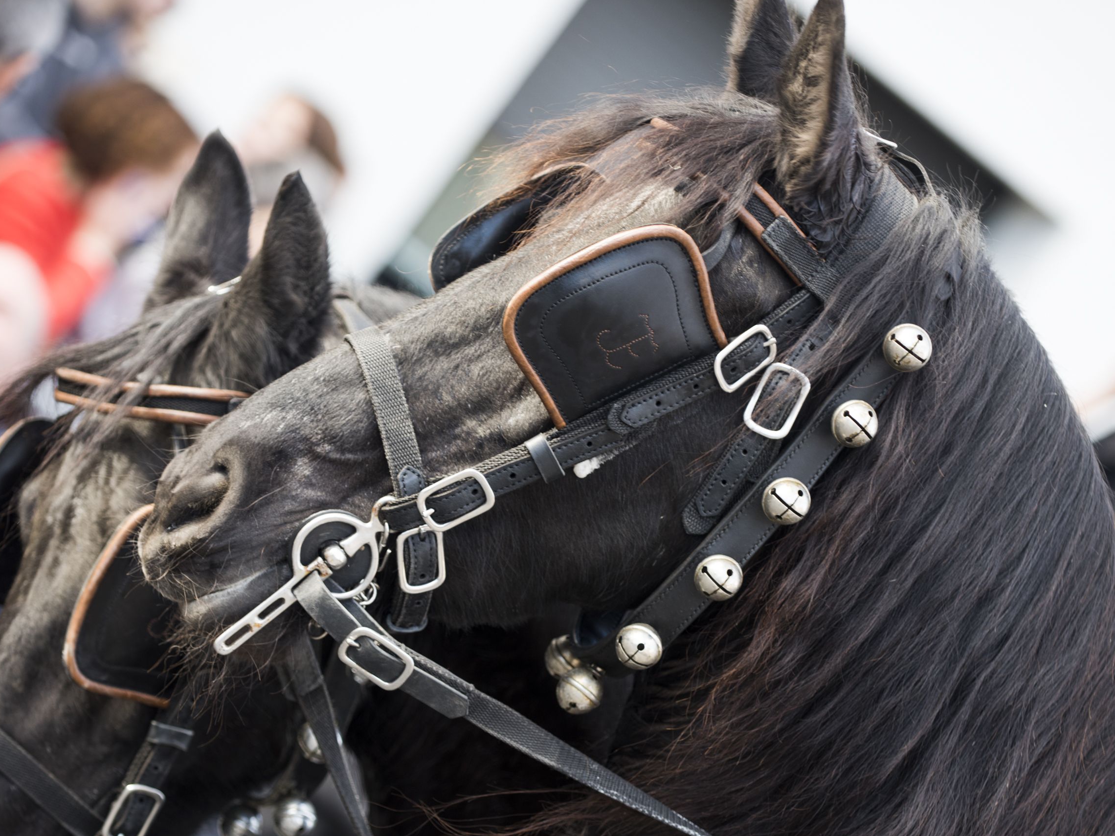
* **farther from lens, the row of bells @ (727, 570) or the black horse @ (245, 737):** The black horse.
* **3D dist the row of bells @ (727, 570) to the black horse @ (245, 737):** 0.522 m.
